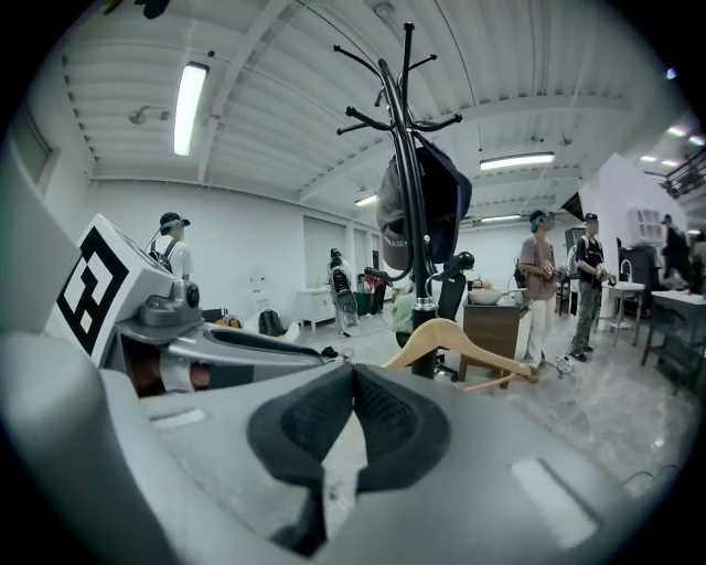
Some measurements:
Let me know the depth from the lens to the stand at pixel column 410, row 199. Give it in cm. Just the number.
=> 30.2
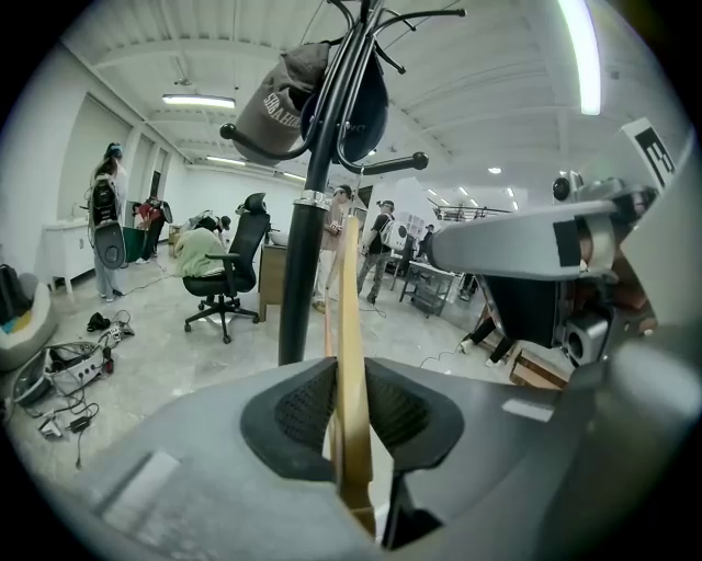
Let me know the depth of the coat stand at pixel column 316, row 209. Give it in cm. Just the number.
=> 21.6
